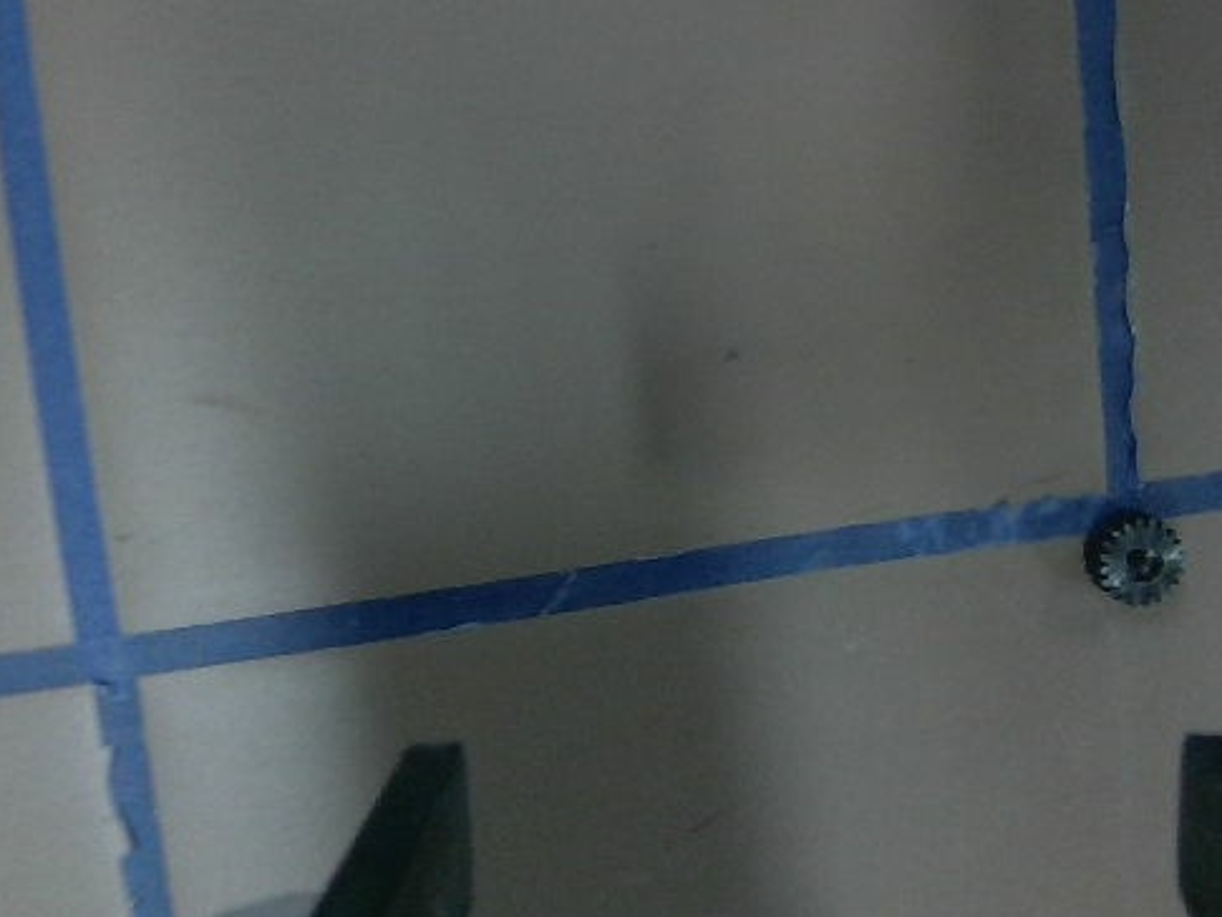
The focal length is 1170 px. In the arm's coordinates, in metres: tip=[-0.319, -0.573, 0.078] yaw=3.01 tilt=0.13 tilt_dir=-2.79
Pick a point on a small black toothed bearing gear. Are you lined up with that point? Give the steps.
Small black toothed bearing gear: at (1135, 550)
Where the gripper would land: (729, 576)
Gap right in the picture ~ 0.096 m
Gap up in the picture ~ 0.002 m
Picture right, in the arm's axes = (cos(yaw), sin(yaw)) = (cos(3.01), sin(3.01)) = (-0.991, 0.131)
Picture up, in the arm's axes = (-sin(yaw), cos(yaw)) = (-0.131, -0.991)
Move = gap right * picture right + gap up * picture up = 0.096 * (-0.991, 0.131) + 0.002 * (-0.131, -0.991) = (-0.095, 0.011) m
Goal = tip + move = (-0.319, -0.573) + (-0.095, 0.011) = (-0.414, -0.562) m
Distance to move = sqrt((-0.095)**2 + 0.011**2) = 0.096 m
Lined up (within 0.02 m)? 0.096 >= 0.02, so no
